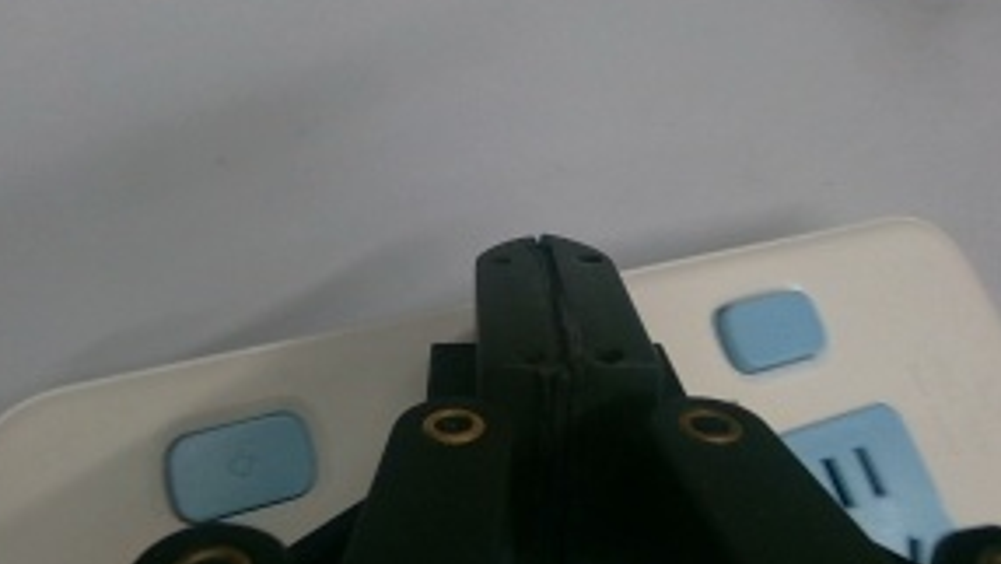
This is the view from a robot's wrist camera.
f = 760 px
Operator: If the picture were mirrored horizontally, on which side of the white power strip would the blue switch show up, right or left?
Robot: right
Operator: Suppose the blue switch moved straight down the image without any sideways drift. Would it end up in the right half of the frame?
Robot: no
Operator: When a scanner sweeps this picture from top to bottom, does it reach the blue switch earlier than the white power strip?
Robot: no
